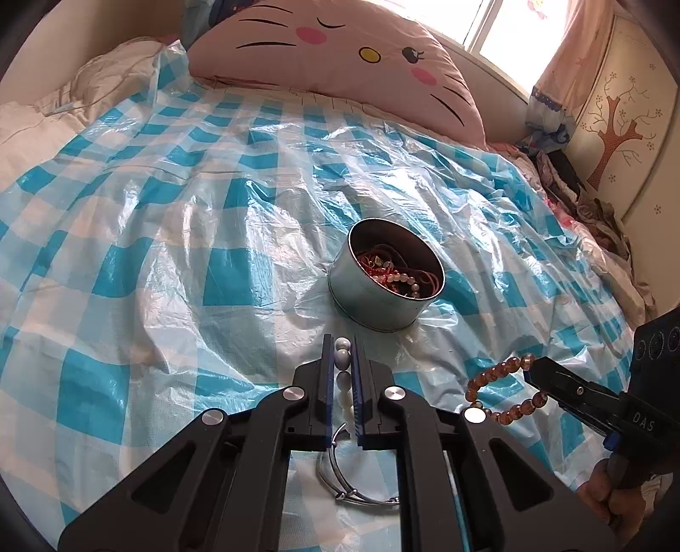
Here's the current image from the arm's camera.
Is the spot at <361, 389> more remote from the camera than the spot at <262, 229>? (yes/no)
No.
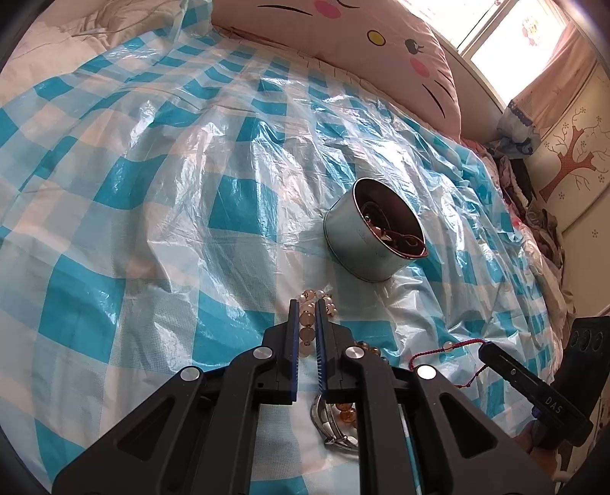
Is the spot at <219, 211> more remote from the camera than the spot at <191, 330>? (yes/no)
Yes.
